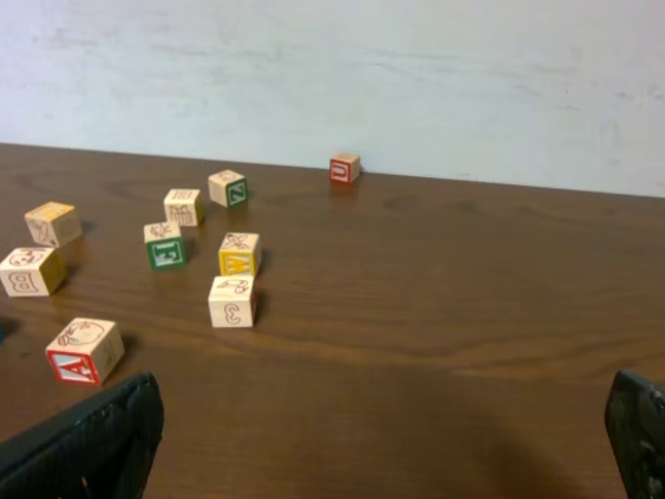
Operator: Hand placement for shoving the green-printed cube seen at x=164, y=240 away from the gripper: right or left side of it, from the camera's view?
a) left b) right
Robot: b
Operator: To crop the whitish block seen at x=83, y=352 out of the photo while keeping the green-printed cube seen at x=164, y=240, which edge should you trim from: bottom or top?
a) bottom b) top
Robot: a
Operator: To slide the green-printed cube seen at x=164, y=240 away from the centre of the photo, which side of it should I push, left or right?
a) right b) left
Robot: a
